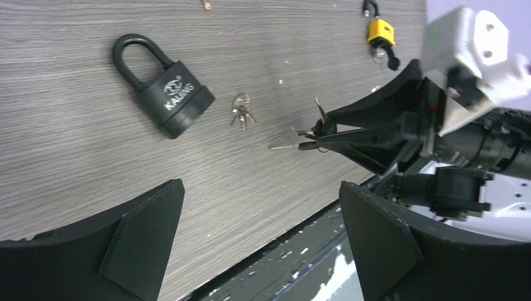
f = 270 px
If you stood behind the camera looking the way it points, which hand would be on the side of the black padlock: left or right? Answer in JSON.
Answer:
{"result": "left"}
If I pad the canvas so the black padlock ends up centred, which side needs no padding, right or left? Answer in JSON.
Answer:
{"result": "right"}
